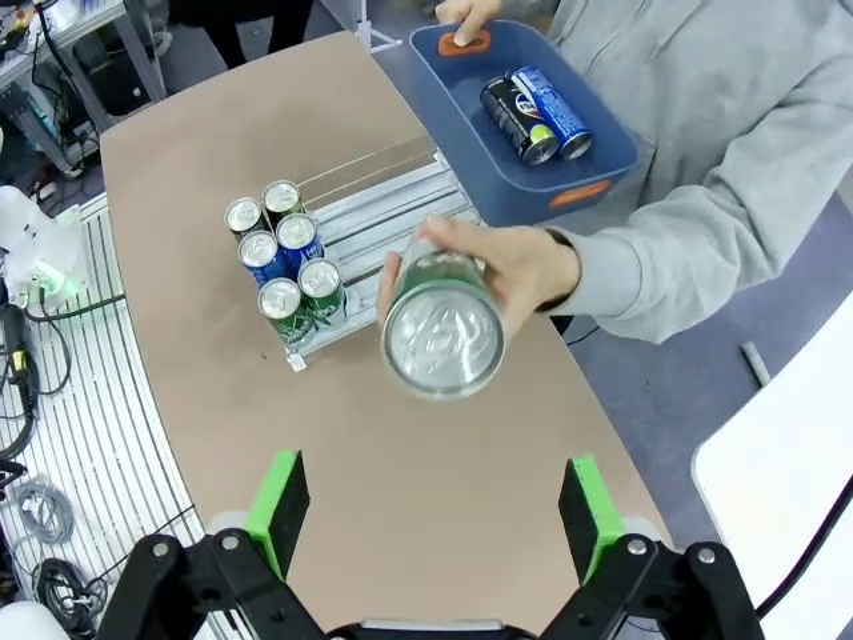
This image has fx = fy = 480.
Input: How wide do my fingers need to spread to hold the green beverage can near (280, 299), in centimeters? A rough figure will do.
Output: 5 cm
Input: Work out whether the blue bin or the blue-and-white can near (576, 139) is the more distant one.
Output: the blue-and-white can
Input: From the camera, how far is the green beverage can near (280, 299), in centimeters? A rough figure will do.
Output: 56 cm
